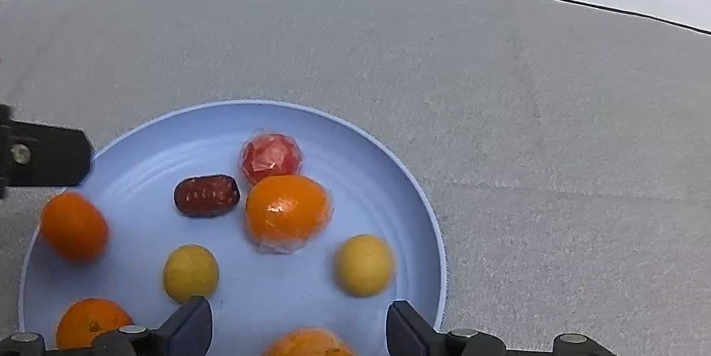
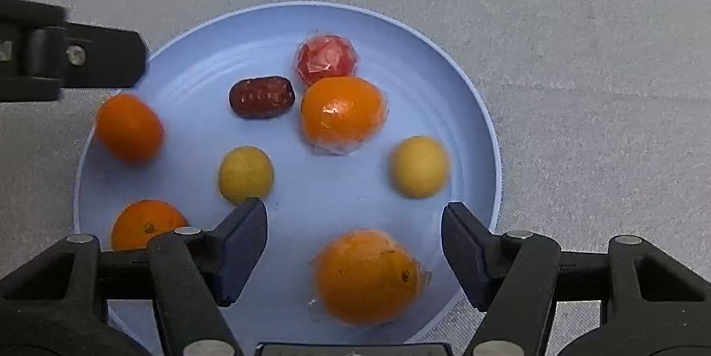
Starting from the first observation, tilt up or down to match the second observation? down
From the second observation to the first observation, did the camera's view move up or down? up
